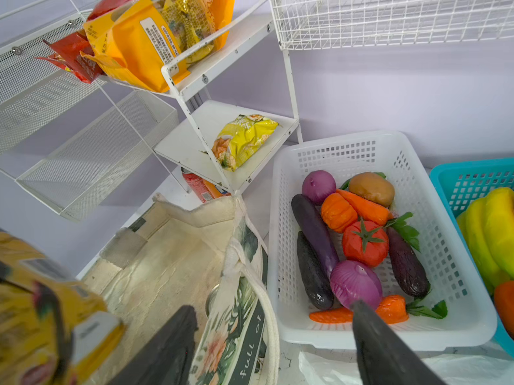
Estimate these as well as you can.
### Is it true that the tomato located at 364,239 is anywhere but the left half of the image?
yes

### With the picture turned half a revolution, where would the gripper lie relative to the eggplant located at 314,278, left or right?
right

